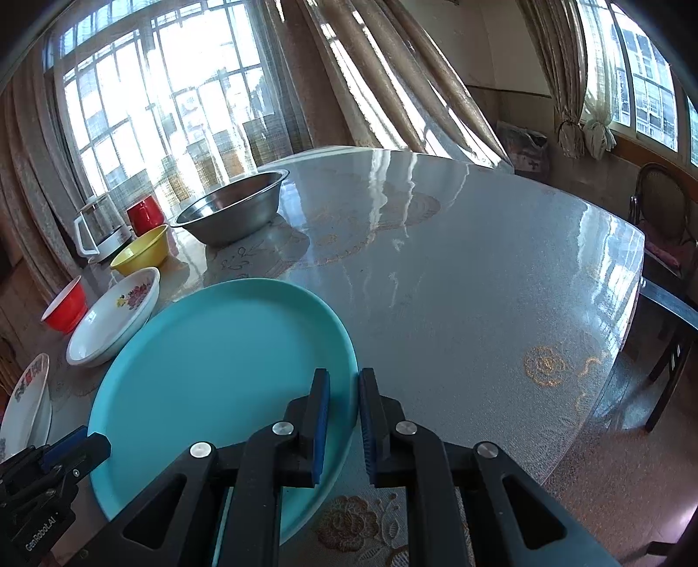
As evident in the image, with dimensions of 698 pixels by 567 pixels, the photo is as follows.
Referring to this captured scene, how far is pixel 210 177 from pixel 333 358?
1.126m

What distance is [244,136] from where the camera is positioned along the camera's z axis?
921 millimetres

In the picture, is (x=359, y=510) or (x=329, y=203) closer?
(x=359, y=510)

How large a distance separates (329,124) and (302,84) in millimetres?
215

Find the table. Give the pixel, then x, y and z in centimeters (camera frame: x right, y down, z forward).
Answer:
(480, 284), at (9.7, -1.4, 17.2)

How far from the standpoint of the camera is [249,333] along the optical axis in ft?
0.573

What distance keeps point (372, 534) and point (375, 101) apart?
44.53 inches

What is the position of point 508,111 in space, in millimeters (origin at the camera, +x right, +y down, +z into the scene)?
(1328, -1549, 1426)

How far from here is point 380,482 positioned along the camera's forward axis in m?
0.062

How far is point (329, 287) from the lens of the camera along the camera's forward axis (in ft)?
0.662

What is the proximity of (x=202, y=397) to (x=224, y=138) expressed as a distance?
1.133 m

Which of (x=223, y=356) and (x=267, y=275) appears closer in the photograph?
(x=223, y=356)

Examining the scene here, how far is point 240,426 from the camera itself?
0.410 feet

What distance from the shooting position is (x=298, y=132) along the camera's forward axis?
0.986 meters

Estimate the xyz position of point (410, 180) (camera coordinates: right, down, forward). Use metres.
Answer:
(0.100, -0.184, 0.361)

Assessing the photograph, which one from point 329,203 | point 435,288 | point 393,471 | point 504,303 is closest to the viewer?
point 393,471

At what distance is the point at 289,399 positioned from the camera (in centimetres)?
13.2

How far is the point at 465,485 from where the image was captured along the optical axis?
0.195 ft
